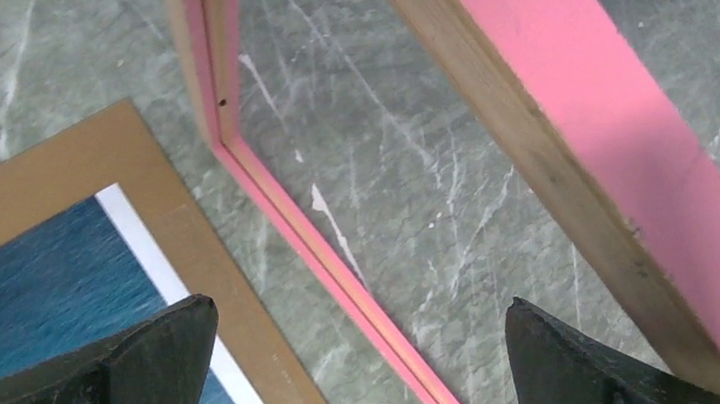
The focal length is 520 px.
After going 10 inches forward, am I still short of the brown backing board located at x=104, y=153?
no
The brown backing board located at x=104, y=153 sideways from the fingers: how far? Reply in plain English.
7.5 inches to the left to line up with the brown backing board located at x=104, y=153.
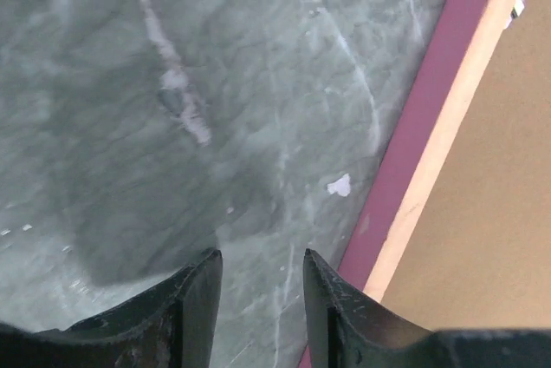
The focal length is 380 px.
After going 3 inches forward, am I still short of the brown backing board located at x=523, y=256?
no
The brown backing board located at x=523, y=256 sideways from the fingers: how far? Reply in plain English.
7.2 inches to the right to line up with the brown backing board located at x=523, y=256.
